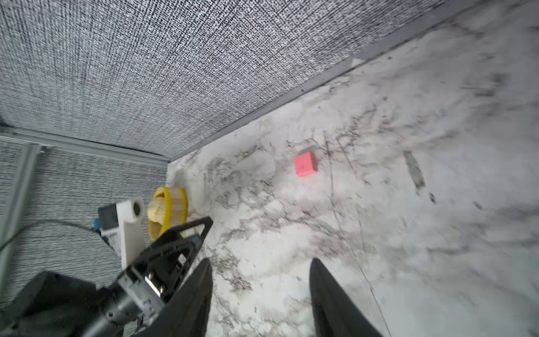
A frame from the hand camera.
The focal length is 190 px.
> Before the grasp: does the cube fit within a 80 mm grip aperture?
Yep.
